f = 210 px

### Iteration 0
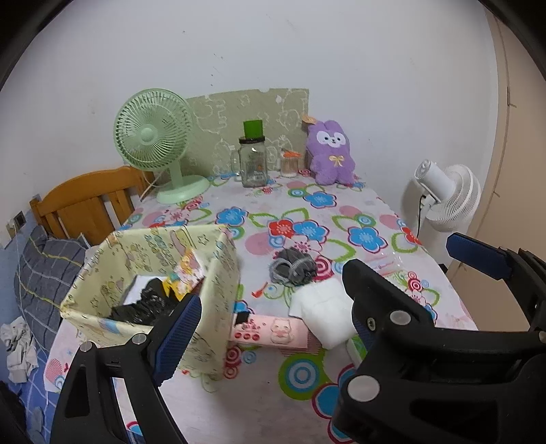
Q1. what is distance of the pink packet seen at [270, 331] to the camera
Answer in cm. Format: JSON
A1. {"answer_cm": 23.0}


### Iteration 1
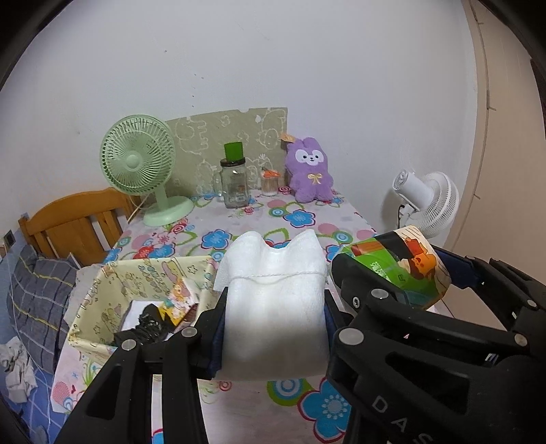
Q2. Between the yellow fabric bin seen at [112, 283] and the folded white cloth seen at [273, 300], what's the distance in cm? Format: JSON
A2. {"answer_cm": 31.6}

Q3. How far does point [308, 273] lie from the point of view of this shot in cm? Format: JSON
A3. {"answer_cm": 10.7}

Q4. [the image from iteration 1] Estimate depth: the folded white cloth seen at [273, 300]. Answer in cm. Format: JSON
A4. {"answer_cm": 9.7}

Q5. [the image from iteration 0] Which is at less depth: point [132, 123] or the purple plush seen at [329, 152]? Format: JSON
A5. {"answer": "point [132, 123]"}


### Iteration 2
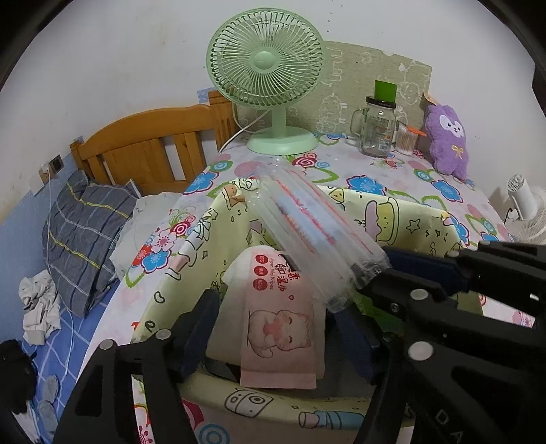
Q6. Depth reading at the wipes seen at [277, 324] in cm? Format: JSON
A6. {"answer_cm": 11.3}

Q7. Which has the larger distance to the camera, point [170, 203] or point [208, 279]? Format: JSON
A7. {"answer": "point [170, 203]"}

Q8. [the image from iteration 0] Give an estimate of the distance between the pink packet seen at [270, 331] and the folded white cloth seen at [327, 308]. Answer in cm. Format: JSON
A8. {"answer_cm": 7.4}

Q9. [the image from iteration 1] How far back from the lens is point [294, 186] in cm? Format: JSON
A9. {"answer_cm": 62.7}


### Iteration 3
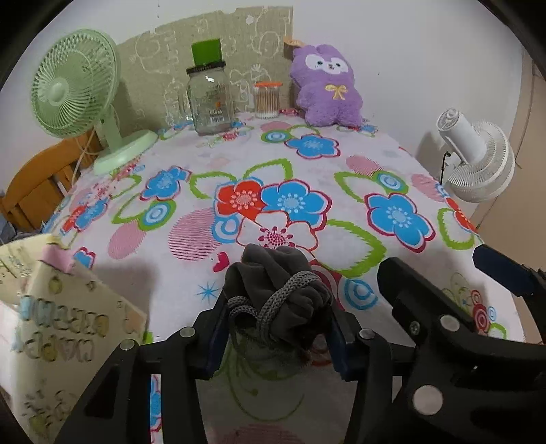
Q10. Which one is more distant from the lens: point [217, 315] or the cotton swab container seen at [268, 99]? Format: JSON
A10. {"answer": "cotton swab container seen at [268, 99]"}


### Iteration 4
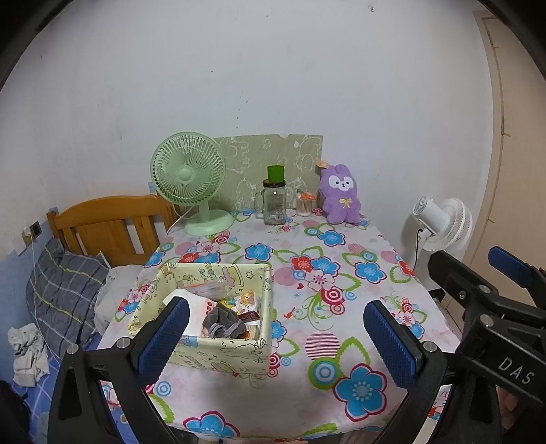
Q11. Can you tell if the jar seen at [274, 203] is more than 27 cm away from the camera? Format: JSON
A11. {"answer": true}

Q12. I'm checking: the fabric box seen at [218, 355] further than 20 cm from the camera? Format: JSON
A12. {"answer": true}

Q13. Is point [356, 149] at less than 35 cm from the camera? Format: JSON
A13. {"answer": false}


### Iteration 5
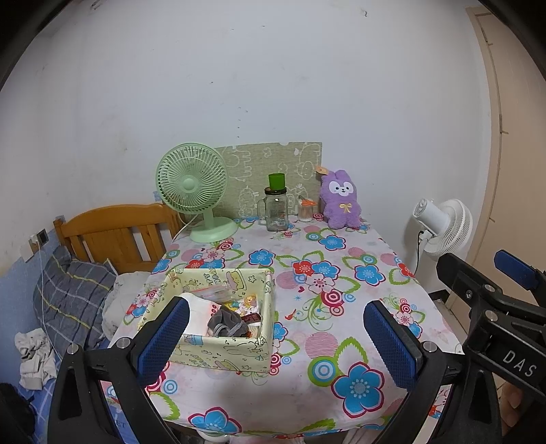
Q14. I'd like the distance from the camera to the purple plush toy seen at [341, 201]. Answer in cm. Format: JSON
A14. {"answer_cm": 68.6}

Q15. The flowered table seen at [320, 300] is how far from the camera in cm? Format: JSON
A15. {"answer_cm": 41.8}

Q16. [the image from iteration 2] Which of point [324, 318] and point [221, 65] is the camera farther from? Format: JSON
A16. {"answer": "point [221, 65]"}

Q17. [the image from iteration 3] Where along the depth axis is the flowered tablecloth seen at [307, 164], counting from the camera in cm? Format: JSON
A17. {"answer_cm": 25.5}

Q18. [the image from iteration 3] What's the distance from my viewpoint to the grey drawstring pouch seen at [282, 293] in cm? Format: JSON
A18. {"answer_cm": 8.9}

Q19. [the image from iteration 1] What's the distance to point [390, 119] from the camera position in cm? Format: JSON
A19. {"answer_cm": 63.6}

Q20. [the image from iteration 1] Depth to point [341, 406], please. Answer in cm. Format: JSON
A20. {"answer_cm": 18.5}

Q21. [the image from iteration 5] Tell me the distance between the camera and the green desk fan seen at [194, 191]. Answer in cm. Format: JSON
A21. {"answer_cm": 54.3}

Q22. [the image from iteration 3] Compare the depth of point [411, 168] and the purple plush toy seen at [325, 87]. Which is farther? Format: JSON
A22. {"answer": "purple plush toy seen at [325, 87]"}

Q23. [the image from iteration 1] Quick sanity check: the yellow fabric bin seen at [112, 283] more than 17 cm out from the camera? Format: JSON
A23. {"answer": true}

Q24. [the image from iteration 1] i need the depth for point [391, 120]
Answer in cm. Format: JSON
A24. {"answer_cm": 64.0}

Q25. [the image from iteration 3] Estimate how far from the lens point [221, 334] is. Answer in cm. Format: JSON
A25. {"answer_cm": 8.2}

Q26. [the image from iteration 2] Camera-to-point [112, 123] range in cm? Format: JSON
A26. {"answer_cm": 55.2}

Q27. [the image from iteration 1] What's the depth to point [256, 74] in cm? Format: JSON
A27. {"answer_cm": 50.8}

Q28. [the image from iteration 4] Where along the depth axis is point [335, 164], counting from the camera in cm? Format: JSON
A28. {"answer_cm": 73.5}

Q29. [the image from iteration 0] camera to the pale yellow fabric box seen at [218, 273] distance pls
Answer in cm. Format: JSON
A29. {"answer_cm": 20.1}

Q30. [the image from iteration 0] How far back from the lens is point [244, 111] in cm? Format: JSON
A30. {"answer_cm": 57.1}

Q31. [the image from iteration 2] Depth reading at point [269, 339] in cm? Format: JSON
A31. {"answer_cm": 10.7}

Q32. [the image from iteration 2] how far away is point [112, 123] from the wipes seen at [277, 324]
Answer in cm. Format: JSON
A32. {"answer_cm": 93.2}

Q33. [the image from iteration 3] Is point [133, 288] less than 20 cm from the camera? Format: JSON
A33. {"answer": true}

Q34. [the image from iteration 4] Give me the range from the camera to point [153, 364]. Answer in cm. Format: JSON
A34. {"answer_cm": 6.7}

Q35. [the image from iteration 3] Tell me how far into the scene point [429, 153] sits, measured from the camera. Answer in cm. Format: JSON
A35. {"answer_cm": 56.1}

